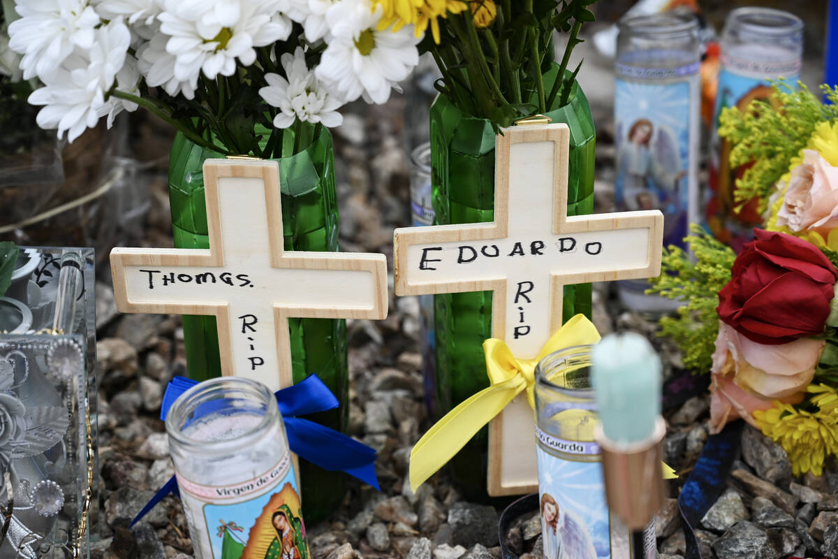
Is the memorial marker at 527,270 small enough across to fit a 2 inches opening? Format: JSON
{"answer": false}

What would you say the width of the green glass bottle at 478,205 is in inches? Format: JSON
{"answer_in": 3.7}

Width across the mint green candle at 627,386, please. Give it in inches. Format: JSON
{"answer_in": 1.1}

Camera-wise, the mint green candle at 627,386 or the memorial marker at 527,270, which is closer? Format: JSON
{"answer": "mint green candle"}

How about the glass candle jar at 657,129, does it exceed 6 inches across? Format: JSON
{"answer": false}

